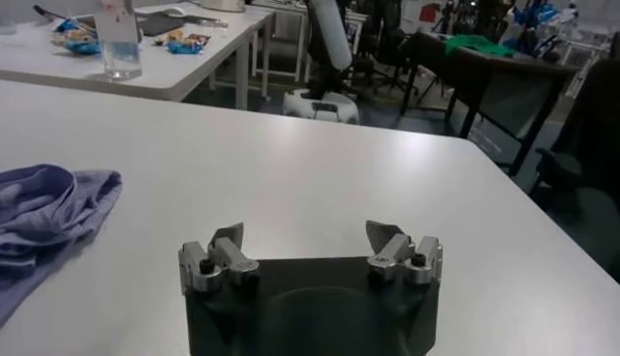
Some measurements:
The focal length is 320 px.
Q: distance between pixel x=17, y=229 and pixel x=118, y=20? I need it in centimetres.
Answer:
Approx. 49.4 cm.
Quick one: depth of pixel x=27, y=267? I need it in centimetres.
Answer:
Approx. 26.3 cm.
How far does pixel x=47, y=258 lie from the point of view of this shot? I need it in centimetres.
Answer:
Approx. 27.9 cm.
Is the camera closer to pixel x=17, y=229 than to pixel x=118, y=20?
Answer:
Yes.
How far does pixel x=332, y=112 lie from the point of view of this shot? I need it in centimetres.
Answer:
Approx. 227.6 cm.
